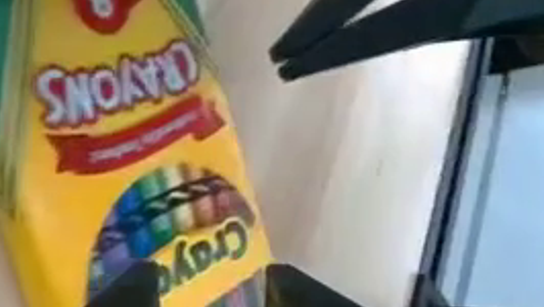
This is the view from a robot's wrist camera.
lens-to-spot at pixel (99, 222) distance (cm) = 13.8
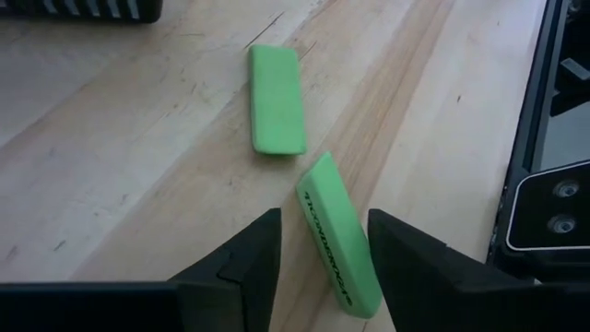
lens-to-spot at pixel (108, 110) distance (cm) = 11.4
